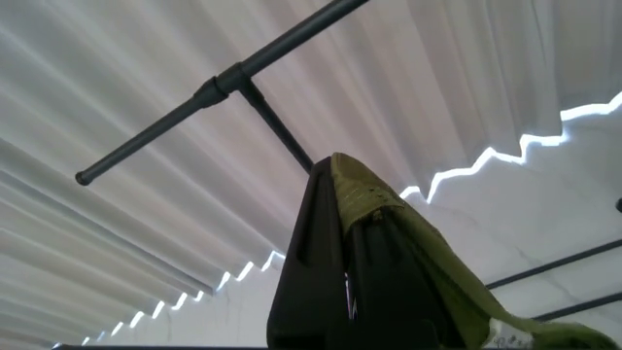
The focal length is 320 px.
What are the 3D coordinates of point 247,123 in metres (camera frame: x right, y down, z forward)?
(-0.225, -0.197, 1.205)

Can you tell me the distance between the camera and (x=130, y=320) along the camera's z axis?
208.1 cm

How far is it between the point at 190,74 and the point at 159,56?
10.2cm

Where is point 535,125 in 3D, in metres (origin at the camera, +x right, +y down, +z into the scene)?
(0.985, -0.215, 1.349)

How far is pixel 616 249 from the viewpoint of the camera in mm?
1011

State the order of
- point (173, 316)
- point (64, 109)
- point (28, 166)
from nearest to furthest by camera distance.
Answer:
point (64, 109) < point (28, 166) < point (173, 316)

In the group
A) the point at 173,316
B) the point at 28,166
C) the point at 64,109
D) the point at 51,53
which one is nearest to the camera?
the point at 51,53

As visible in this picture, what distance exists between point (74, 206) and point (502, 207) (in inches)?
72.45

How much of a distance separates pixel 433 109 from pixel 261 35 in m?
0.728

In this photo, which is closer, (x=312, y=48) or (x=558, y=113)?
(x=312, y=48)

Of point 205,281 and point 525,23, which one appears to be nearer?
point 525,23

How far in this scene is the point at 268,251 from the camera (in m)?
1.722

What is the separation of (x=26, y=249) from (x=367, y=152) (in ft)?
5.610

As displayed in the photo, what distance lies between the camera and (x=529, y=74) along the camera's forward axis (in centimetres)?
118.8

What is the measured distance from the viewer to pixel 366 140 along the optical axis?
133.7 cm

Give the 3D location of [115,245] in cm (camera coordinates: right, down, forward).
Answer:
(-95.8, 35.0, 157.6)

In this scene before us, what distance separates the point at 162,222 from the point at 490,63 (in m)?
1.539

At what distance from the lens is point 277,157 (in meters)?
1.324

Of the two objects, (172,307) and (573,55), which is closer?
(573,55)

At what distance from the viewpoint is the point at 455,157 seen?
145.0 centimetres

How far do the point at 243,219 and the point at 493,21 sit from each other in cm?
128.5

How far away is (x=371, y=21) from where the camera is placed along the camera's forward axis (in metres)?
1.009

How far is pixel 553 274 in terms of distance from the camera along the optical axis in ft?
3.485
